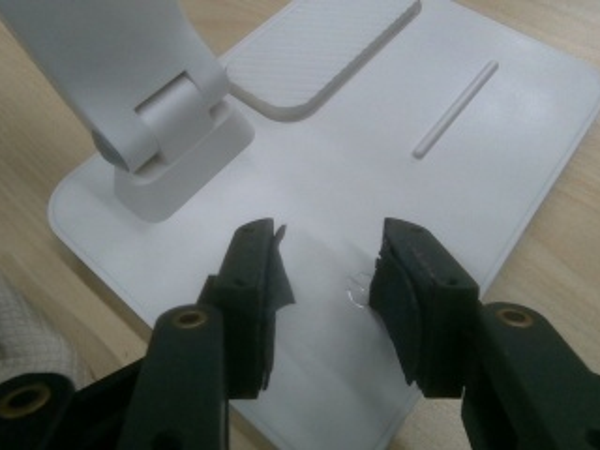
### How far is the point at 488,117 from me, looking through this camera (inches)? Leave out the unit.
5.6

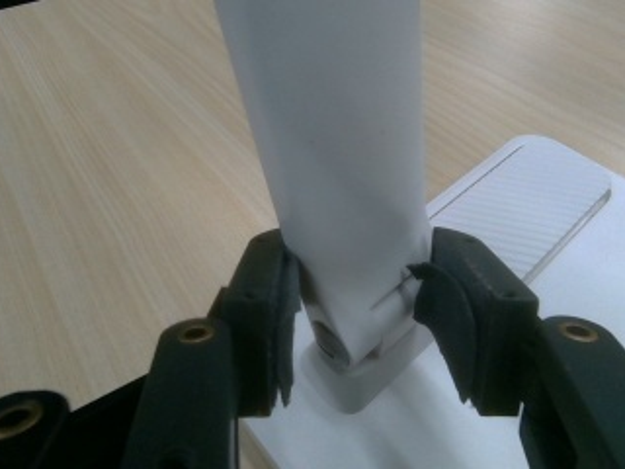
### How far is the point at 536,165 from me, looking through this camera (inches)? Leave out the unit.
6.7

